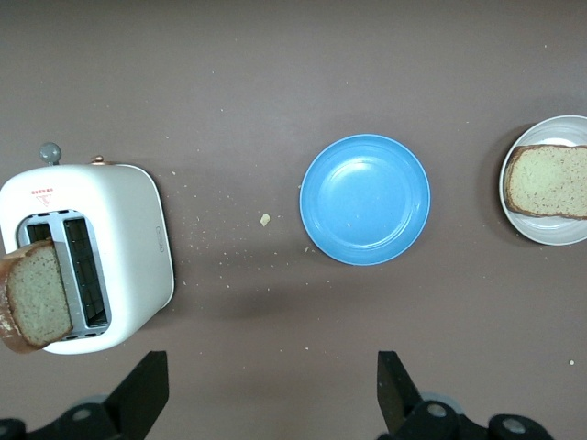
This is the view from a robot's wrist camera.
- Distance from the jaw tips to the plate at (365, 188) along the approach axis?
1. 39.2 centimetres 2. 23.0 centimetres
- 1
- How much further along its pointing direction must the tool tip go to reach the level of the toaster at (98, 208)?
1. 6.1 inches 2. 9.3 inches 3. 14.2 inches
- 2
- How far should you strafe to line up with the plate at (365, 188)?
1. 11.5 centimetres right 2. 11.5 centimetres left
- 1
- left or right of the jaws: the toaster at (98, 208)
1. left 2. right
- 1
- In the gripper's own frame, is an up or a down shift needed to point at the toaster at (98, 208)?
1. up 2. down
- 1
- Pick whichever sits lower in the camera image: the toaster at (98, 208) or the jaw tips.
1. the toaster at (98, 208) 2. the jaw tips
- 2
